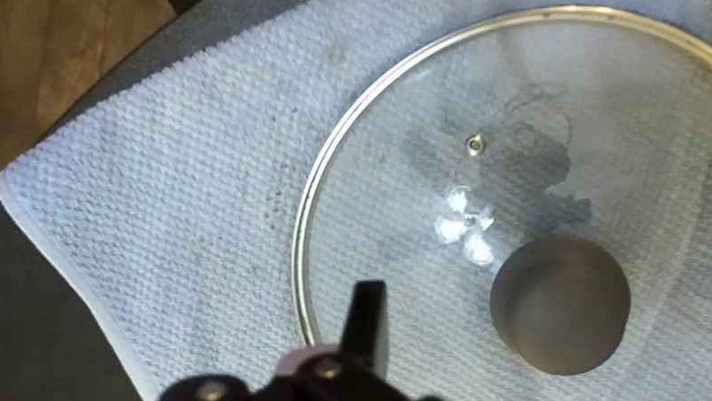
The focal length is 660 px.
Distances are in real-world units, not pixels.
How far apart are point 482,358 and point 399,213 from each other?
0.295ft

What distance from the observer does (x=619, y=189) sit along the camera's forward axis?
1.013 ft

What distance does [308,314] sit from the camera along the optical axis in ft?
1.160

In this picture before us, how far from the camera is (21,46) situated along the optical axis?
130.6 centimetres

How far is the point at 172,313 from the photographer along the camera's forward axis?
1.206ft

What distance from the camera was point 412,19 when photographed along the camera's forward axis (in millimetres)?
317

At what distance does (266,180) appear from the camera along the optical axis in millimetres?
344

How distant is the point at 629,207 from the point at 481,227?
74mm

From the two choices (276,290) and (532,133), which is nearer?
(532,133)

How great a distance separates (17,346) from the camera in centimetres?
40.5

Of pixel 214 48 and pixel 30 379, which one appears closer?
pixel 214 48

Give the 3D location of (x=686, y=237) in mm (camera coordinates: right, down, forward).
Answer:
(162, 18, 305)

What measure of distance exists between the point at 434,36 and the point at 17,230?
0.250 m

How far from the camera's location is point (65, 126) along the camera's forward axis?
355 mm

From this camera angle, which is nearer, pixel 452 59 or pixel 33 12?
pixel 452 59

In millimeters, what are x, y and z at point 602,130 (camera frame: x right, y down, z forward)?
(118, -34, 305)

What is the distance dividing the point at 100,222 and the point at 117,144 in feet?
0.139

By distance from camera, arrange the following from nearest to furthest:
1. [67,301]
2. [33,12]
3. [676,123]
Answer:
1. [676,123]
2. [67,301]
3. [33,12]

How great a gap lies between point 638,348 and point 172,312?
24.8 cm

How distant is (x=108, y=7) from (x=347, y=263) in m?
1.083

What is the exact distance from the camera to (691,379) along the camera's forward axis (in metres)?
0.321

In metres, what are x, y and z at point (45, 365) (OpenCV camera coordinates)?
(-0.178, 0.096, 0.403)

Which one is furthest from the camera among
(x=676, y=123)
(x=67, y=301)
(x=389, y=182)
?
(x=67, y=301)
